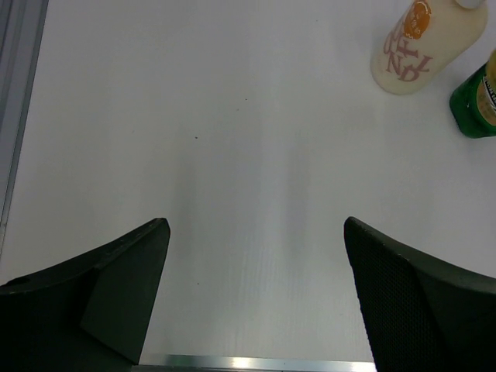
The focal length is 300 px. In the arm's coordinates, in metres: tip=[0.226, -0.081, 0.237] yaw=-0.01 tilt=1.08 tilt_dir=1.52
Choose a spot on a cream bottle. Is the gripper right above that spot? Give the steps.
Cream bottle: at (422, 46)
Going straight down, the gripper lands at: (244, 239)
Error right in the picture ≈ 0.185 m
Error up in the picture ≈ 0.195 m
Picture right, in the arm's axes = (cos(yaw), sin(yaw)) = (cos(-0.01), sin(-0.01)) = (1.000, -0.010)
Picture up, in the arm's axes = (-sin(yaw), cos(yaw)) = (0.010, 1.000)
Move = error right × picture right + error up × picture up = 0.185 × (1.000, -0.010) + 0.195 × (0.010, 1.000) = (0.187, 0.193) m
Goal = tip + move = (0.226, -0.081) + (0.187, 0.193) = (0.413, 0.112) m
Length of the move = √(0.187² + 0.193²) = 0.269 m
Lined up (within 0.02 m)? 0.269 ≥ 0.02, so no
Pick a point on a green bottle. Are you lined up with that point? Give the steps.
Green bottle: at (474, 101)
Going straight down, the gripper lands at: (244, 239)
Error right in the picture ≈ 0.282 m
Error up in the picture ≈ 0.164 m
Picture right, in the arm's axes = (cos(yaw), sin(yaw)) = (cos(-0.01), sin(-0.01)) = (1.000, -0.010)
Picture up, in the arm's axes = (-sin(yaw), cos(yaw)) = (0.010, 1.000)
Move = error right × picture right + error up × picture up = 0.282 × (1.000, -0.010) + 0.164 × (0.010, 1.000) = (0.284, 0.161) m
Goal = tip + move = (0.226, -0.081) + (0.284, 0.161) = (0.510, 0.080) m
Length of the move = √(0.284² + 0.161²) = 0.326 m
Lined up (within 0.02 m)? 0.326 ≥ 0.02, so no
